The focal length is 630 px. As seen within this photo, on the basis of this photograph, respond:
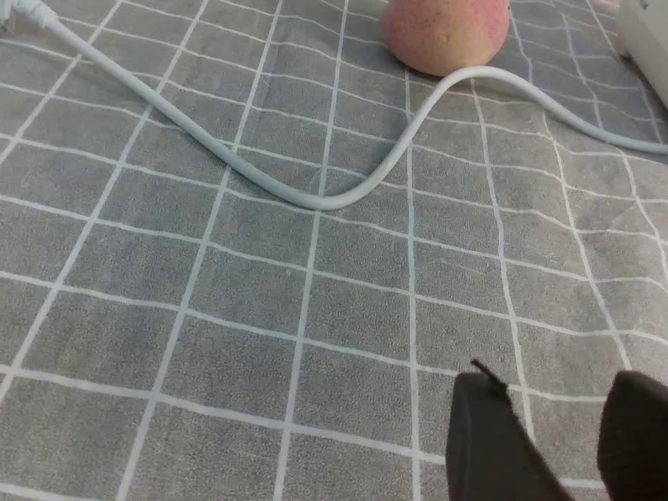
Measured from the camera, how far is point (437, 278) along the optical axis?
293mm

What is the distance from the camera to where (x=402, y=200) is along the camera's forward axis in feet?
1.070

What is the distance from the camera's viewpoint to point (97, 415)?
0.664 ft

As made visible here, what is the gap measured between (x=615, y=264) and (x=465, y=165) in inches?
3.74

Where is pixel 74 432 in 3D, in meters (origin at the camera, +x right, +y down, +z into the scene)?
(-0.082, 0.058, 0.196)

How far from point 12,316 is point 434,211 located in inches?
7.99

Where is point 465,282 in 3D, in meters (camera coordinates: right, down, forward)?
(0.062, 0.015, 0.297)

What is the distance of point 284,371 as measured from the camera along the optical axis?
0.234 meters

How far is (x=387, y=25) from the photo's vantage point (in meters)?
0.418

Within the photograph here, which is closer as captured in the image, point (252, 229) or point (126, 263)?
point (126, 263)

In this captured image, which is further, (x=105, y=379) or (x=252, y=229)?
(x=252, y=229)

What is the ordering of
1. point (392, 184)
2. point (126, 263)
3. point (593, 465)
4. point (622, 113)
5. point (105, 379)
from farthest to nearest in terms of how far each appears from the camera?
point (622, 113)
point (392, 184)
point (126, 263)
point (105, 379)
point (593, 465)

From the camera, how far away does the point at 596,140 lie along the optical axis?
1.389ft

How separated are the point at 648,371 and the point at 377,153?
170 mm

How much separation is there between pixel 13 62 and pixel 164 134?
0.087m

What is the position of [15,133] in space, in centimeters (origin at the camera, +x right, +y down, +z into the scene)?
(-14.4, -5.3, 28.0)

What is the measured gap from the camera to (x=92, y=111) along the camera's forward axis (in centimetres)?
30.5

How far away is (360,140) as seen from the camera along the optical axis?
35.3 centimetres

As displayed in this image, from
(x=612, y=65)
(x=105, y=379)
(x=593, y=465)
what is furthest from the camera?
(x=612, y=65)

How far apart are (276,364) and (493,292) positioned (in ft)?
0.383

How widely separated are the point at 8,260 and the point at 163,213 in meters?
0.065

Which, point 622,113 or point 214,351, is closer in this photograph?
point 214,351

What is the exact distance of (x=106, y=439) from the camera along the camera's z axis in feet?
0.648
